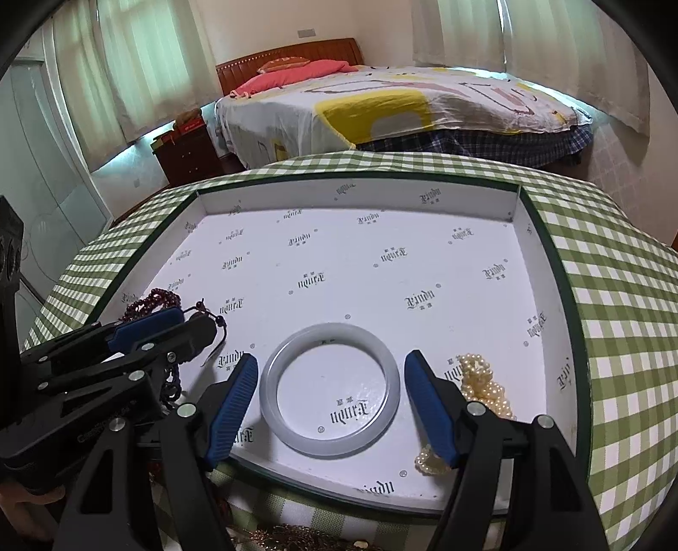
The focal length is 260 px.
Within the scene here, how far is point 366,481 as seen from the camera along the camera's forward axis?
8.7cm

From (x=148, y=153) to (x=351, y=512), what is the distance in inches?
102.56

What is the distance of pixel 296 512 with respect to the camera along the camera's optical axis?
0.263ft

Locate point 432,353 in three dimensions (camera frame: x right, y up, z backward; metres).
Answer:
(0.049, -0.040, -0.126)

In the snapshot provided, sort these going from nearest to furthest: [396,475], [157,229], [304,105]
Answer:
[396,475] < [157,229] < [304,105]

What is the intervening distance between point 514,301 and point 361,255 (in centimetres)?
11.0

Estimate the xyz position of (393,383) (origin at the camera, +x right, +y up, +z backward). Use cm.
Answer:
(2.6, -4.9, -11.1)

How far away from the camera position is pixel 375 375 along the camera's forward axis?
0.405ft

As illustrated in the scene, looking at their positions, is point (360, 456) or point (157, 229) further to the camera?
point (157, 229)

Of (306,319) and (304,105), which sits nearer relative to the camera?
(306,319)

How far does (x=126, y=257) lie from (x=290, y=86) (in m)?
1.54

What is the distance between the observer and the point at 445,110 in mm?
410

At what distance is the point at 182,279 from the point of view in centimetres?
20.5

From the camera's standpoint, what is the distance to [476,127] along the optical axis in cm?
46.4

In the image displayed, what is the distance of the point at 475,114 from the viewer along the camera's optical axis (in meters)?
0.45

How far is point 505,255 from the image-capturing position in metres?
0.16

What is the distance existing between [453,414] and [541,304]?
10.6 centimetres
